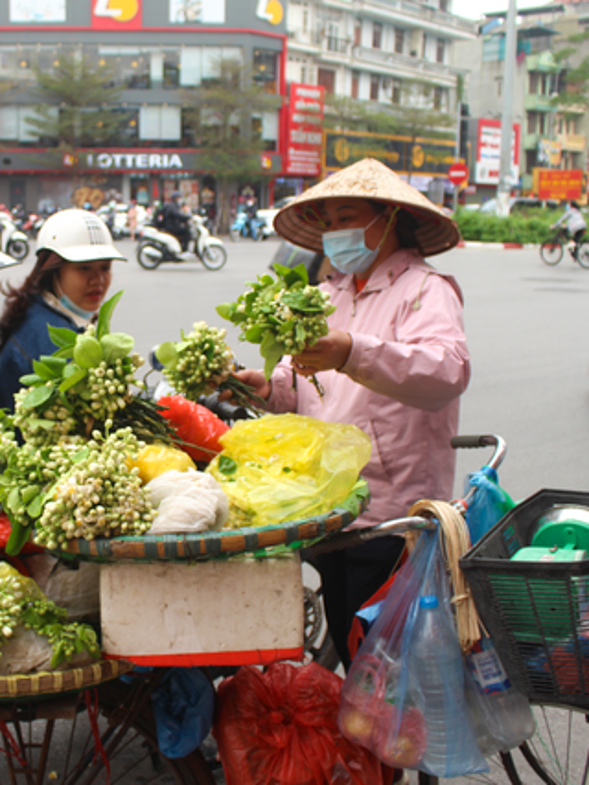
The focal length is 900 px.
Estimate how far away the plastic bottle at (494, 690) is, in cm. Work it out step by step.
Edges: (481, 638), (518, 746)
Physical size ≈ 23.5 cm
Size in the image = √((518 - 481)² + (746 - 638)²) = 114 px
Distance from the camera = focal length × physical size / size in the image = 900 × 23.5 / 114 = 185.5 cm
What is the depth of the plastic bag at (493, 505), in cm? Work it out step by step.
Edges: (476, 471), (476, 545)
Physical size ≈ 17.3 cm
Size in the image = 545 - 471 = 74 px
Distance from the camera = focal length × physical size / size in the image = 900 × 17.3 / 74 = 210.4 cm
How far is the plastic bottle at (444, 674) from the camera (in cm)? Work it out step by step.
Edges: (420, 596), (462, 775)
Physical size ≈ 37.6 cm
Size in the image = √((462 - 420)² + (775 - 596)²) = 184 px
Distance from the camera = focal length × physical size / size in the image = 900 × 37.6 / 184 = 183.9 cm
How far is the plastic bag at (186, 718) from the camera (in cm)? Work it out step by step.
Edges: (180, 667), (180, 757)
Physical size ≈ 20.8 cm
Size in the image = 757 - 667 = 90 px
Distance from the camera = focal length × physical size / size in the image = 900 × 20.8 / 90 = 208.0 cm
